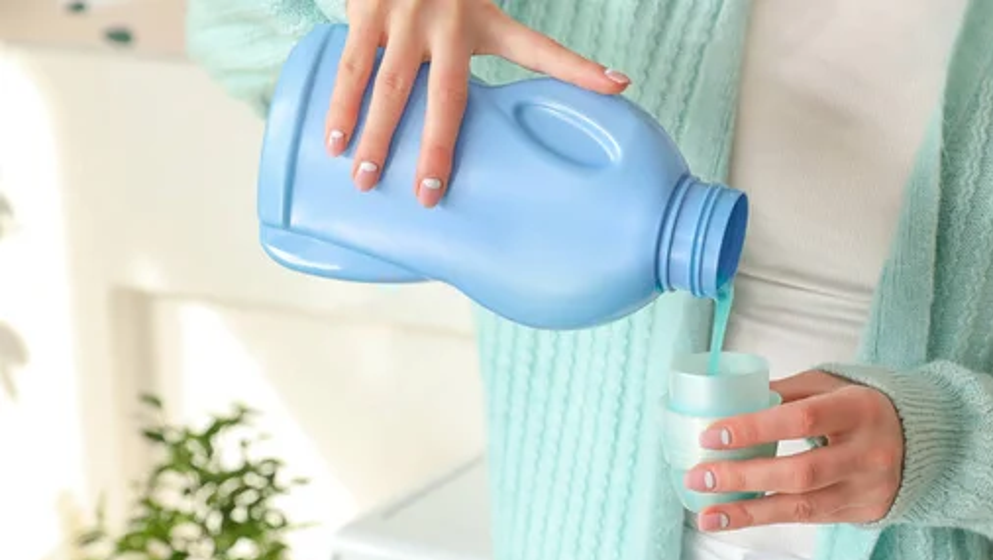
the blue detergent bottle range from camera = 1.28 m
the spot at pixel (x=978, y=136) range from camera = 1.39 m
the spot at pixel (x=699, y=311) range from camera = 1.41 m
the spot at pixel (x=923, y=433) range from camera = 1.30 m
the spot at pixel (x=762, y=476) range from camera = 1.20 m
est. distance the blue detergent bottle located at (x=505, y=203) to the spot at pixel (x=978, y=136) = 0.31 m
